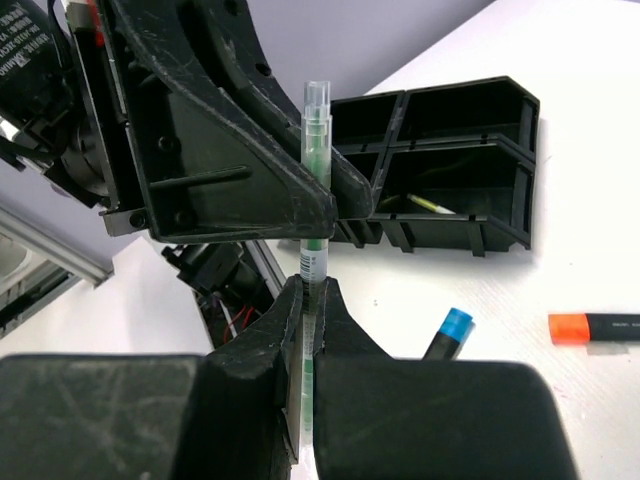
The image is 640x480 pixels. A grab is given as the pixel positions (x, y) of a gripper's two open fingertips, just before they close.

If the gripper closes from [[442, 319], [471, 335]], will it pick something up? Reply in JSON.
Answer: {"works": true}

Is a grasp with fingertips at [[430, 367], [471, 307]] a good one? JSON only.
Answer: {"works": true}

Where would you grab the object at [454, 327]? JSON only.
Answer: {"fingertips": [[432, 327], [471, 346]]}

